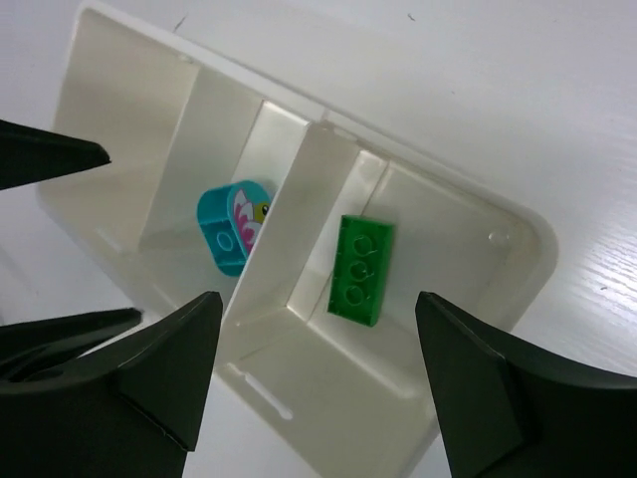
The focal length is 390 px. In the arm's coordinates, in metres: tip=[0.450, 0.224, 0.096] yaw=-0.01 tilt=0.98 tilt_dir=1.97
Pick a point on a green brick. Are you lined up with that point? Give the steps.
Green brick: at (363, 251)
Spot straight below the gripper: (405, 280)
Gap right in the image ≈ -0.022 m
Gap up in the image ≈ 0.019 m
Image right, in the arm's axes = (cos(yaw), sin(yaw)) = (cos(-0.01), sin(-0.01)) = (1.000, -0.010)
Image up, in the arm's axes = (-sin(yaw), cos(yaw)) = (0.010, 1.000)
Move = gap right × image right + gap up × image up = -0.022 × (1.000, -0.010) + 0.019 × (0.010, 1.000) = (-0.022, 0.019) m
Goal = tip + move = (0.450, 0.224) + (-0.022, 0.019) = (0.428, 0.243) m
Distance to move = √((-0.022)² + 0.019²) = 0.029 m
Lined up (within 0.02 m)? 0.029 ≥ 0.02, so no
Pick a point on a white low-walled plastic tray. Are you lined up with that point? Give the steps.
White low-walled plastic tray: at (186, 121)
Spot straight below the gripper: (405, 280)
Gap right in the image ≈ -0.116 m
Gap up in the image ≈ 0.098 m
Image right, in the arm's axes = (cos(yaw), sin(yaw)) = (cos(-0.01), sin(-0.01)) = (1.000, -0.010)
Image up, in the arm's axes = (-sin(yaw), cos(yaw)) = (0.010, 1.000)
Move = gap right × image right + gap up × image up = -0.116 × (1.000, -0.010) + 0.098 × (0.010, 1.000) = (-0.115, 0.099) m
Goal = tip + move = (0.450, 0.224) + (-0.115, 0.099) = (0.335, 0.323) m
Distance to move = √((-0.115)² + 0.099²) = 0.152 m
Lined up (within 0.02 m)? 0.152 ≥ 0.02, so no
